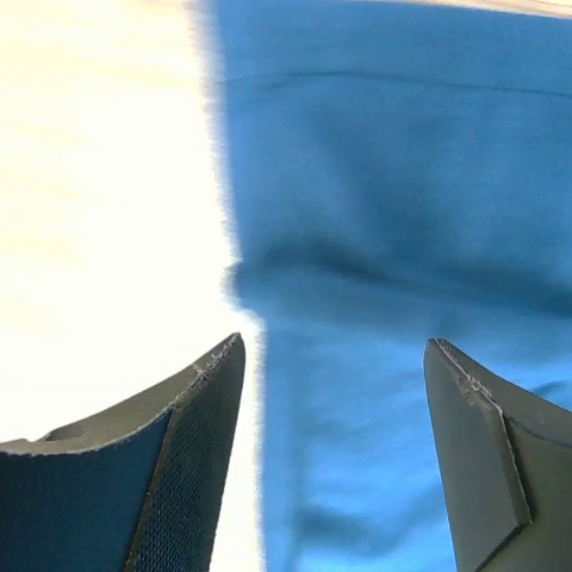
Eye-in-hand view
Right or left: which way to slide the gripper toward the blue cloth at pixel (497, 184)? My answer: right.
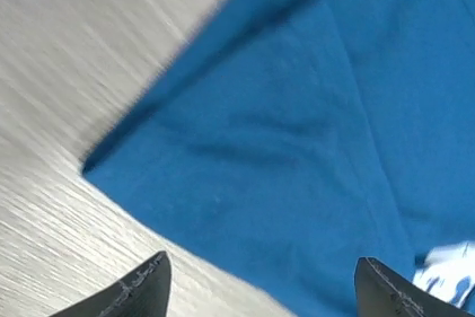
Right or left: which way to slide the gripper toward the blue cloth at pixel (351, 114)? My answer: right.
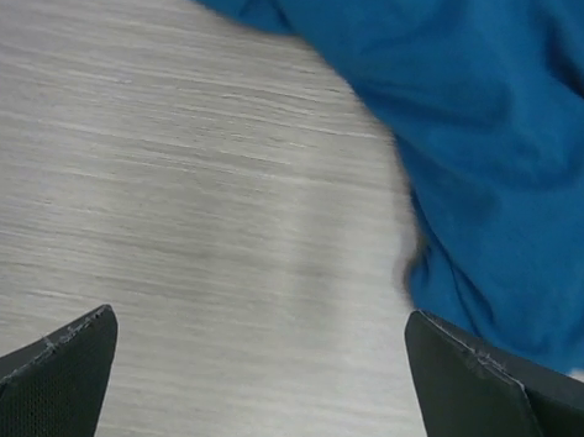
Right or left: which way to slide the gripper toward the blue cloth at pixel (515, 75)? My answer: right.
